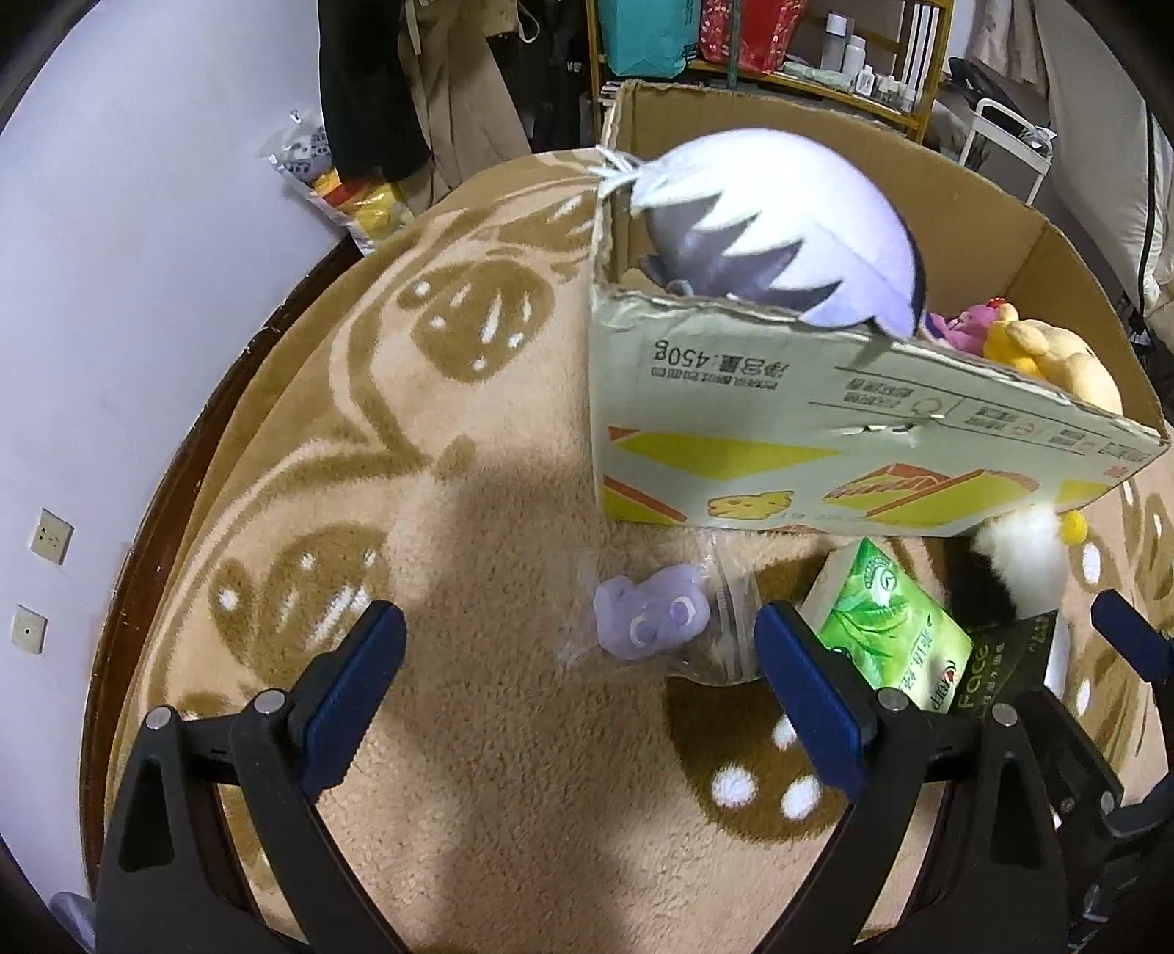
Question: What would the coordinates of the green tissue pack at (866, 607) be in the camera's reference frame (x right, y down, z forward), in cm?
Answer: [9.1, 4.1, 12.0]

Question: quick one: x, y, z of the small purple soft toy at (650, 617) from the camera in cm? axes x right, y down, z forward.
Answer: [2.3, 4.6, 14.5]

